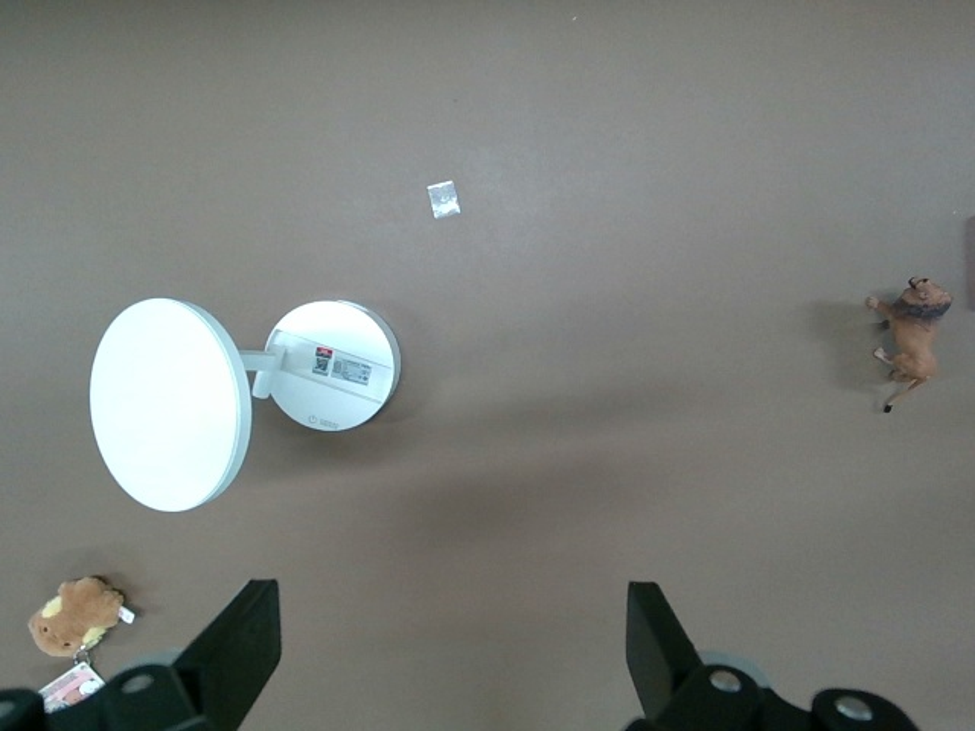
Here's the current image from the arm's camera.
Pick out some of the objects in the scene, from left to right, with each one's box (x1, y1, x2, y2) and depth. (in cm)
1. brown plush keychain: [29, 577, 133, 658]; 56.2 cm
2. white round lamp: [90, 298, 401, 512]; 31.8 cm
3. small silver sticker: [332, 359, 372, 385]; 53.4 cm
4. small silver sticker: [427, 181, 460, 219]; 53.9 cm
5. brown lion figurine: [865, 277, 952, 413]; 50.7 cm

